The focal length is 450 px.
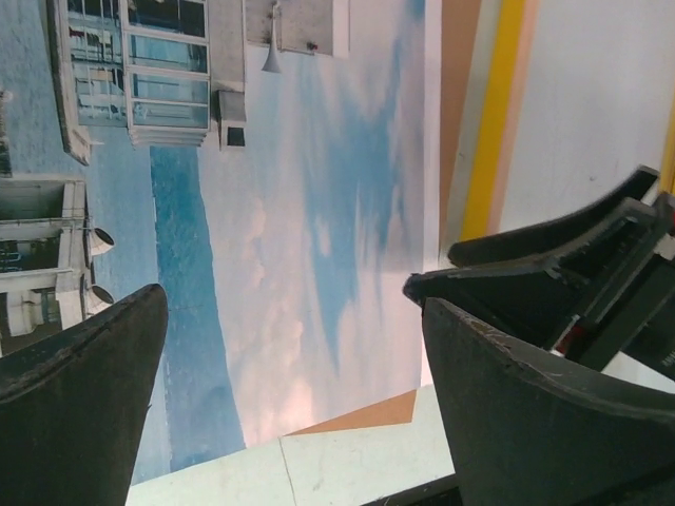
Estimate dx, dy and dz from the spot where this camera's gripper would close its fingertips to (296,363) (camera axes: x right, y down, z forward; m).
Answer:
(-0.008, 0.045, 0.110)

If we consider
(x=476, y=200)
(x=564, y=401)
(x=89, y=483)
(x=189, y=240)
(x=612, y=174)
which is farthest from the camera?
(x=612, y=174)

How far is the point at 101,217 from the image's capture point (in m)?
0.189

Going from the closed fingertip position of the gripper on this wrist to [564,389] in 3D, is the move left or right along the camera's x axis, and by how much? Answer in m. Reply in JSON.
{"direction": "right", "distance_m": 0.053}

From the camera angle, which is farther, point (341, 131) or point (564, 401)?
point (341, 131)

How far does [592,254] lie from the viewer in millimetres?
201

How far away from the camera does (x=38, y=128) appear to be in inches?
6.77

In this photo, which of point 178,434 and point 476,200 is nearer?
point 178,434

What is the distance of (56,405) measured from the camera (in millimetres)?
83

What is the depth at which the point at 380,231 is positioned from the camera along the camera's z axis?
28.8 centimetres

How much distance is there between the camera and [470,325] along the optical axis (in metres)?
0.118

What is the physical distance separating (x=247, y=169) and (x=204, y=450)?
14.7cm

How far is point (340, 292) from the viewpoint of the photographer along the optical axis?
10.73 inches

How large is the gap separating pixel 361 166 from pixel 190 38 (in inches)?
4.62

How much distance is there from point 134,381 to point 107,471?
26 mm

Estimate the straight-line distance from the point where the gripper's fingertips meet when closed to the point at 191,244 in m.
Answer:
0.089

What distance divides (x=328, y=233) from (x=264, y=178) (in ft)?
0.168

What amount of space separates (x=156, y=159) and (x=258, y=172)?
2.07 inches

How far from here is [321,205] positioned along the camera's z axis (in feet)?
0.849

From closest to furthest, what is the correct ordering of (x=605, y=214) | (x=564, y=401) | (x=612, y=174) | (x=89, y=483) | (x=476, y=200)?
(x=564, y=401), (x=89, y=483), (x=605, y=214), (x=476, y=200), (x=612, y=174)

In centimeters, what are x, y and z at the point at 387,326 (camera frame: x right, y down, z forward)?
(3.2, 4.8, 30.0)

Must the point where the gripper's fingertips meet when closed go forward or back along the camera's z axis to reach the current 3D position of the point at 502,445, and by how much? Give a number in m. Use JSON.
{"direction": "back", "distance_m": 0.052}

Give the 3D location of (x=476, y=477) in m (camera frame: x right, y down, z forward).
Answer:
(0.032, 0.053, 0.109)

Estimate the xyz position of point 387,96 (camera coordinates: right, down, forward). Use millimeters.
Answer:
(30, -96, 282)

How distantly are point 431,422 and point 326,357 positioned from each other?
12.0 cm

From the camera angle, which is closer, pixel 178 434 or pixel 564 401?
pixel 564 401

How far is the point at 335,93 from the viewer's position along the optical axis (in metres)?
0.258
